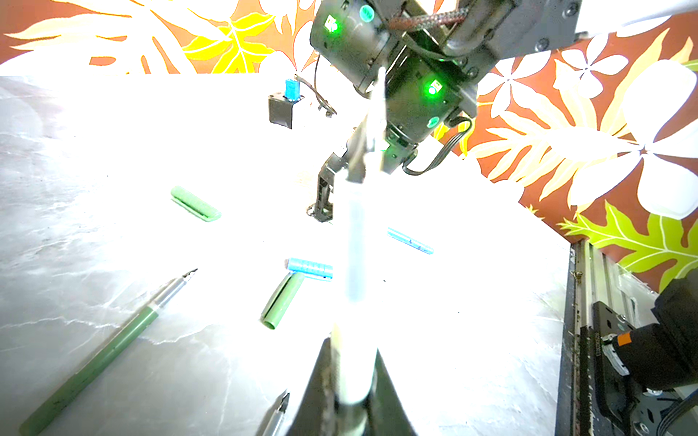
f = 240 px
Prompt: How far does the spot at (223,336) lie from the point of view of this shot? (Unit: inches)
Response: 8.2

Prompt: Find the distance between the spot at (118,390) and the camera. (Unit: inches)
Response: 6.6

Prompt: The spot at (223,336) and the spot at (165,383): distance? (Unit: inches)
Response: 1.7

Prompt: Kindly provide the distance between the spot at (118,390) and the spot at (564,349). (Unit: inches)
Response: 19.1

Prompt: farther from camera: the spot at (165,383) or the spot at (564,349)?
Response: spot at (564,349)

